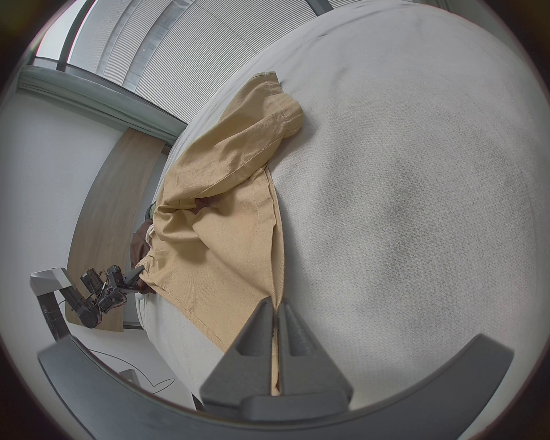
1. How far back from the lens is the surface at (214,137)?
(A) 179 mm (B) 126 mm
A
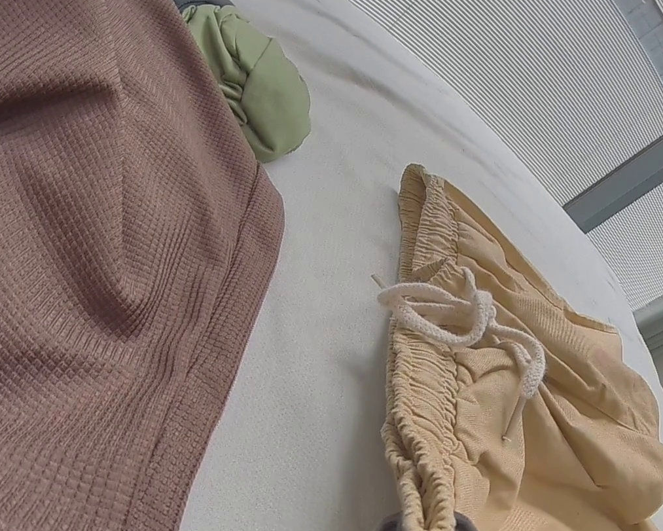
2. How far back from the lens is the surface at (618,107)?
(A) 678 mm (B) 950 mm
B
